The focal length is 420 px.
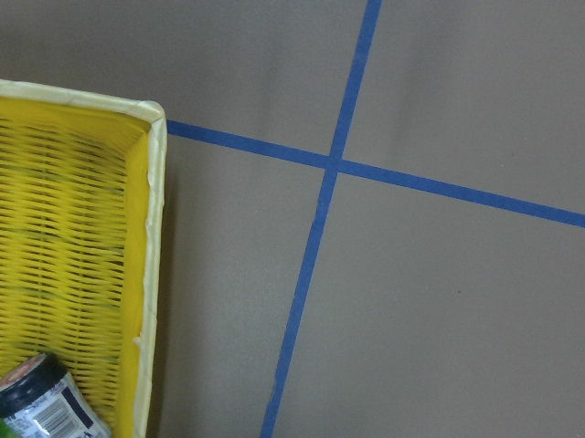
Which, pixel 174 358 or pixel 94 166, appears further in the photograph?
pixel 174 358

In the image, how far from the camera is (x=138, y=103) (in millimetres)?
237

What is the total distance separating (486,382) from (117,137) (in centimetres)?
35.6

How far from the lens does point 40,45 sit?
0.30 m

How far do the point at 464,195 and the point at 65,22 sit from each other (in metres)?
0.32

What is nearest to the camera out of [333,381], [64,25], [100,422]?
[64,25]

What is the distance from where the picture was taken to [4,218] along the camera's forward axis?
0.30 meters

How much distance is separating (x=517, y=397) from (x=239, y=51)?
1.219ft

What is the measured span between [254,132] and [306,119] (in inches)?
1.58

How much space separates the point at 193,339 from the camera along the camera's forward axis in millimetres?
338

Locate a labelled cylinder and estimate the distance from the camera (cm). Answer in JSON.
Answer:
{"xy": [46, 405], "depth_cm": 29.1}

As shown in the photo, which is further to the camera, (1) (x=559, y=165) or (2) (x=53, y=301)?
(1) (x=559, y=165)

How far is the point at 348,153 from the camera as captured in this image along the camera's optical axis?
0.32 meters

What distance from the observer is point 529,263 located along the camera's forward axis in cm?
34.7

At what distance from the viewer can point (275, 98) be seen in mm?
311

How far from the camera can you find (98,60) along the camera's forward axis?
0.30 metres

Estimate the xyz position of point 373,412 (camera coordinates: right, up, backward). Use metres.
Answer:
(0.070, -0.169, -0.365)

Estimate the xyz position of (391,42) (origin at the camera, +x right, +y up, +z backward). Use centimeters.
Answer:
(7.2, 12.9, -30.9)
